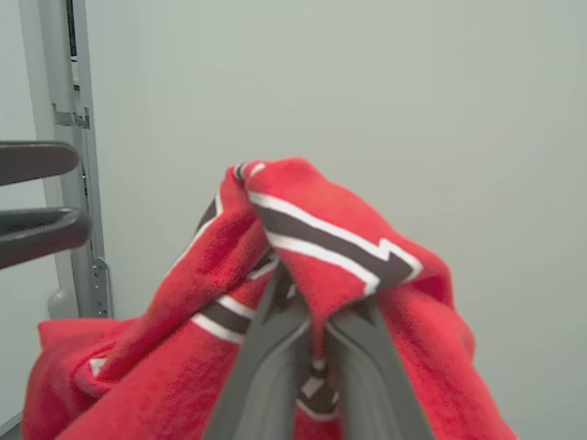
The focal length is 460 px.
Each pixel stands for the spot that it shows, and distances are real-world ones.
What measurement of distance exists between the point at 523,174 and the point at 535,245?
0.088 metres

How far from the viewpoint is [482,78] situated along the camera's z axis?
49.8 cm

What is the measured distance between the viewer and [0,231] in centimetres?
13.0

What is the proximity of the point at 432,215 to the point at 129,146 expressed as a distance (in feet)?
1.567

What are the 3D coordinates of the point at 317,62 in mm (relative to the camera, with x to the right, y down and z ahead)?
(30, -195, 563)

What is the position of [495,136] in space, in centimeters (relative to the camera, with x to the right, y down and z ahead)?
(23.1, -9.5, 51.6)

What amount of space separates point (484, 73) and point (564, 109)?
9.1 centimetres

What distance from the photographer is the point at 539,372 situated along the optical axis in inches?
22.92

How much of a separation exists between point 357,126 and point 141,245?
0.435 m

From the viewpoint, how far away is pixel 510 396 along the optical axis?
0.608 meters

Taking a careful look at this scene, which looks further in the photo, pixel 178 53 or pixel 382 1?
pixel 178 53

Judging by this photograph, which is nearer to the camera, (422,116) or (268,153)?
(422,116)

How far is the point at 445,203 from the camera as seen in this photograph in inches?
22.22

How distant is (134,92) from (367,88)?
1.187 feet

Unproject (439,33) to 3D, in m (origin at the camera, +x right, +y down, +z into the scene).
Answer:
(0.161, -0.206, 0.498)

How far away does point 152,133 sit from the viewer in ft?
2.319

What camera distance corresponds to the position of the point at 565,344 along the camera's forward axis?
0.559 meters

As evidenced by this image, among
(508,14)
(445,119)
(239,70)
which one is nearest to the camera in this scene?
(508,14)

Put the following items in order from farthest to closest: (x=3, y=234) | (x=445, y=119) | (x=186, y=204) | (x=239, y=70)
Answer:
(x=186, y=204), (x=239, y=70), (x=445, y=119), (x=3, y=234)

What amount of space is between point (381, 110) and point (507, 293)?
10.90 inches

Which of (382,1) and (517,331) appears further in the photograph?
(517,331)

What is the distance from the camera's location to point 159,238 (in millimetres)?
771

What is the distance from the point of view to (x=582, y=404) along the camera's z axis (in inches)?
22.51
